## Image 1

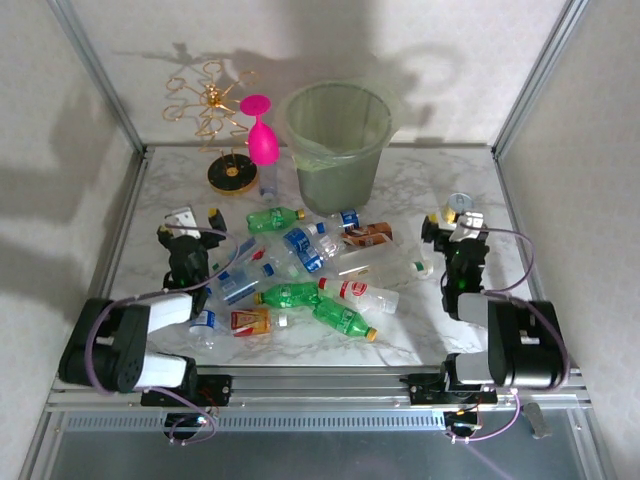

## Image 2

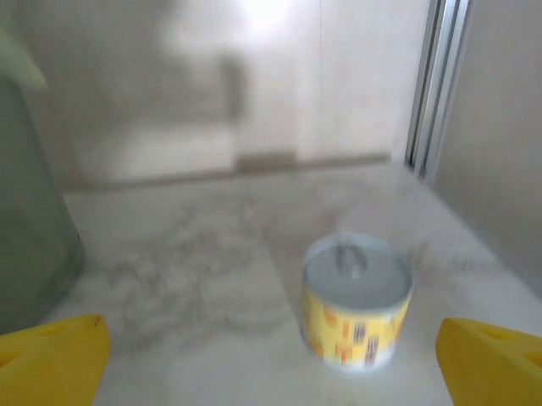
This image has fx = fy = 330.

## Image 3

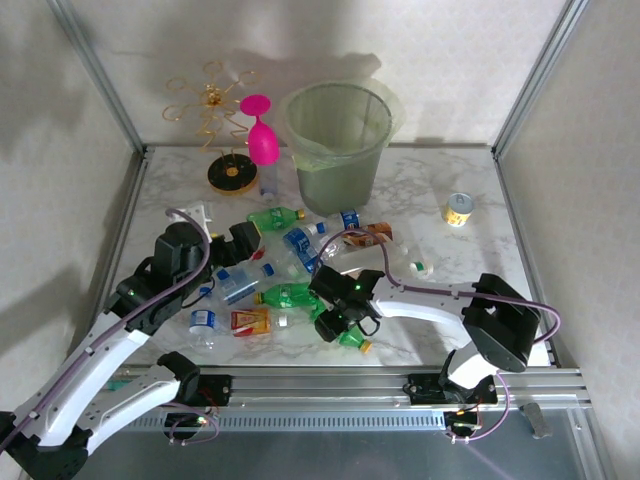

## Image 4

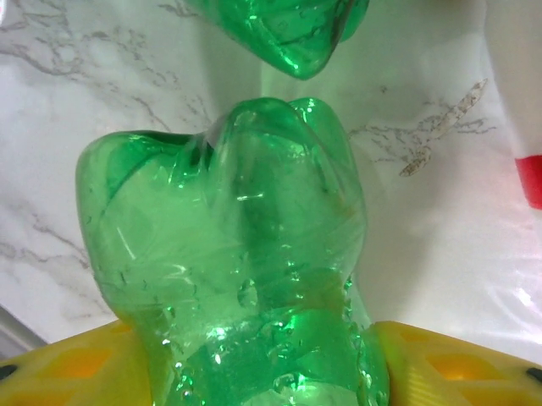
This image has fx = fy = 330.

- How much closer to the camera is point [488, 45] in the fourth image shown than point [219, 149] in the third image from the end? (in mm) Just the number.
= 396
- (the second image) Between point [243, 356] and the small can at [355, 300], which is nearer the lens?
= small can at [355, 300]
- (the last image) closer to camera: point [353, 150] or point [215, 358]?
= point [215, 358]
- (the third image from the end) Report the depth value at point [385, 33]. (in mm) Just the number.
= 431
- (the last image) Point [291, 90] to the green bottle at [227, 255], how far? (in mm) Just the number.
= 60
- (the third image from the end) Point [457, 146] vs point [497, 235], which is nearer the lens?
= point [497, 235]
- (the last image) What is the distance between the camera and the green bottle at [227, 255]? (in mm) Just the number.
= 69
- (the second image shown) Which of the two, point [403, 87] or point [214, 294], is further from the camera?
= point [403, 87]
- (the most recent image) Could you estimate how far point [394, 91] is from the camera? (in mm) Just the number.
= 101
